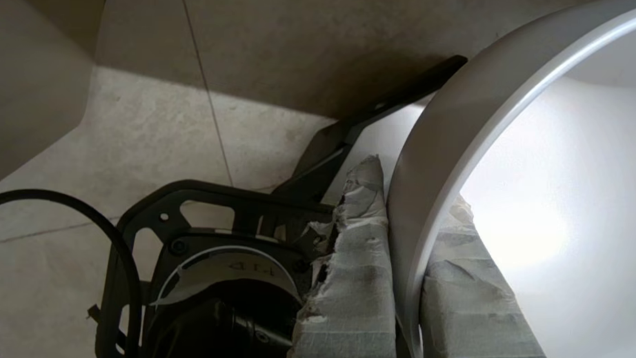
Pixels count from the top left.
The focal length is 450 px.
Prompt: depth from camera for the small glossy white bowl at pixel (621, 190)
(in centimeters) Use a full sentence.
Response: From where the picture was taken, the small glossy white bowl at pixel (621, 190) is about 12.9 centimeters away.

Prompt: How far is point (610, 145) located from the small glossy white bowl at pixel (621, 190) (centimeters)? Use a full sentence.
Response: In the real scene, point (610, 145) and the small glossy white bowl at pixel (621, 190) are separated by 1.6 centimeters, point to point.

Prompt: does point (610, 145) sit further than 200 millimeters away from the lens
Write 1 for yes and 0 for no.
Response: 0

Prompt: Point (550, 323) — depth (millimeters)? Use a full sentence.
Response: Point (550, 323) appears at a camera distance of 137 millimeters.

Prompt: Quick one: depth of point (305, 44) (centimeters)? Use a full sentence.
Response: The z-distance from the camera to point (305, 44) is 69.4 centimeters.

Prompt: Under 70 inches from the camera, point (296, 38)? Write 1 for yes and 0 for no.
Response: 1

